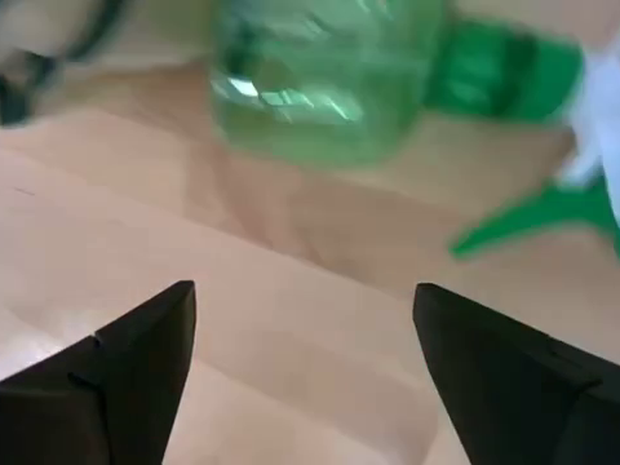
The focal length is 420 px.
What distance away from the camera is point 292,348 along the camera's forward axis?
0.236 meters

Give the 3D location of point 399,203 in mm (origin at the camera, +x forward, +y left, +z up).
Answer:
(196, -40, 13)

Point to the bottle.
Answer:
(331, 71)

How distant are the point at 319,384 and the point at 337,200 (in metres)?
0.105

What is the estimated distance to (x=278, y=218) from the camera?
220 mm

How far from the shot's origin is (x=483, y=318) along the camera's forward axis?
0.281 feet

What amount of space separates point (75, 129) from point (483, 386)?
271 millimetres

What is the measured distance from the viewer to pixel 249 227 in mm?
228

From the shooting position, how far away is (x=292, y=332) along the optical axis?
0.766 feet

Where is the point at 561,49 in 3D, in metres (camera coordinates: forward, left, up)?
(0.150, -0.085, 0.063)

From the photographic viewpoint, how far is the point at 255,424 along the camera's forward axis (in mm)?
259

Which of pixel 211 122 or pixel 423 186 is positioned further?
pixel 211 122

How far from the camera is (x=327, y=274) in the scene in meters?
0.218

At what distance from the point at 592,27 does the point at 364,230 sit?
0.114 meters

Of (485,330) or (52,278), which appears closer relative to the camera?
(485,330)

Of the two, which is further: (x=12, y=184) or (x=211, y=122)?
(x=12, y=184)

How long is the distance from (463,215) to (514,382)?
0.124 metres

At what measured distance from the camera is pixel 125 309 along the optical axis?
0.278 meters
